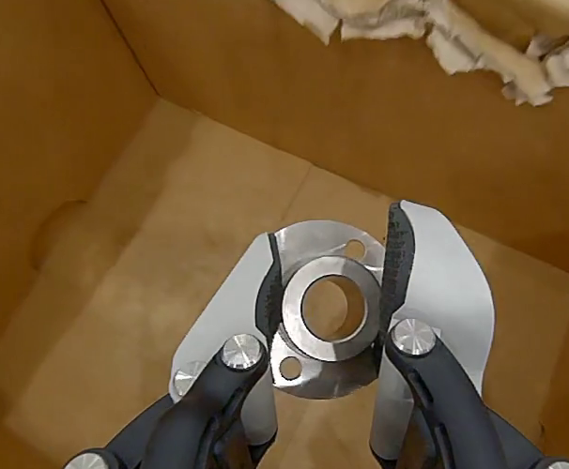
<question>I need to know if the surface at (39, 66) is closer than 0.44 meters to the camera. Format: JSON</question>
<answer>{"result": true}</answer>
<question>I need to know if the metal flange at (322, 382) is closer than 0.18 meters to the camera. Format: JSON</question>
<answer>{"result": true}</answer>
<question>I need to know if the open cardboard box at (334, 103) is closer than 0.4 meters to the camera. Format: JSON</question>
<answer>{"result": true}</answer>
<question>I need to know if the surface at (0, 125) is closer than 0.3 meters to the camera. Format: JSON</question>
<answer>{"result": true}</answer>
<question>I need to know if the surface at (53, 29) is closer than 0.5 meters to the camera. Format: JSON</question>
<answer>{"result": true}</answer>
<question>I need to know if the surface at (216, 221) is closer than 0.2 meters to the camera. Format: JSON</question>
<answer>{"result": false}</answer>
